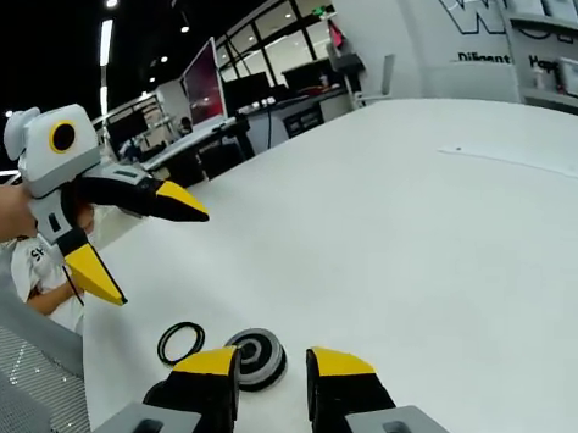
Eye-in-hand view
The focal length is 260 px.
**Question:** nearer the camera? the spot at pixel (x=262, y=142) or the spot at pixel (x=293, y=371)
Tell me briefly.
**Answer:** It's the spot at pixel (x=293, y=371).

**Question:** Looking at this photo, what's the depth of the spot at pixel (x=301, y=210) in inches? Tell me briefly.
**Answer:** The spot at pixel (x=301, y=210) sits about 13.2 inches away.

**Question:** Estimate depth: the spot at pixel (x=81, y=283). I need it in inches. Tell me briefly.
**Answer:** 4.5 inches or so.

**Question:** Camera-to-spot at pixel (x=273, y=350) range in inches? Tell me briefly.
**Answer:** Maybe 5.6 inches.

